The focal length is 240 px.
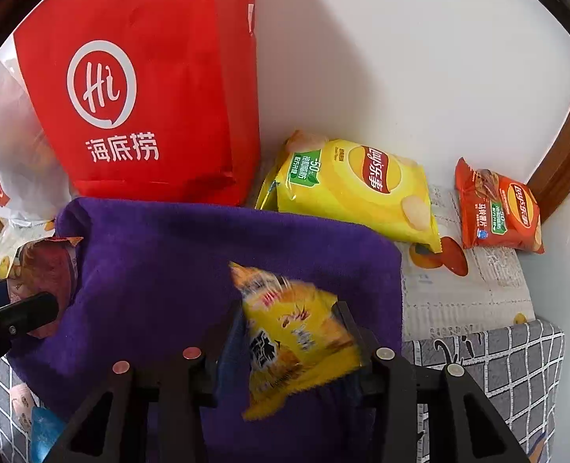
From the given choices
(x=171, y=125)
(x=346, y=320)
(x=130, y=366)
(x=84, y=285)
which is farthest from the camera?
(x=84, y=285)

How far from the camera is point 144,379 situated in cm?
6.3

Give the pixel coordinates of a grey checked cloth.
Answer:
[513,364]

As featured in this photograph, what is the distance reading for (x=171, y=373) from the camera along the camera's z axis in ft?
0.205

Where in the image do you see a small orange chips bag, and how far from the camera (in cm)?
[497, 209], 22.0 cm

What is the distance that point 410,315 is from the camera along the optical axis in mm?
179

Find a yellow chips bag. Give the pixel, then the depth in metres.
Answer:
[355, 186], 0.218 metres

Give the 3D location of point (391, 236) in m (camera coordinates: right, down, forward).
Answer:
(0.101, 0.004, 0.216)

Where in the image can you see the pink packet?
(43, 261)

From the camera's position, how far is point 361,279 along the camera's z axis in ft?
0.585

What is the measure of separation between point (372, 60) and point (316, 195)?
0.520 ft

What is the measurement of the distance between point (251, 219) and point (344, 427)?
6.86 inches

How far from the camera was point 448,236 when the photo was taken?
245mm

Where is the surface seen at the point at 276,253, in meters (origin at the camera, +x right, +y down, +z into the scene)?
(-0.007, 0.018, 0.203)

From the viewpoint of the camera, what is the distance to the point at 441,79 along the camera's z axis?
19.0cm

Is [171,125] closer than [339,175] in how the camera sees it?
Yes

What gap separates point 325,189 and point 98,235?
245mm

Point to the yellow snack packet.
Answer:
(296, 332)

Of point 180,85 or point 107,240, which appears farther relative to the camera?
point 107,240

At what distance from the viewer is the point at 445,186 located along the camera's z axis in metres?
0.302

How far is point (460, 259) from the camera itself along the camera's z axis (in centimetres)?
22.5

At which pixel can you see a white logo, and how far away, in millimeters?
[132,83], 126 millimeters

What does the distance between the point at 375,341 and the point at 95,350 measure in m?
0.215
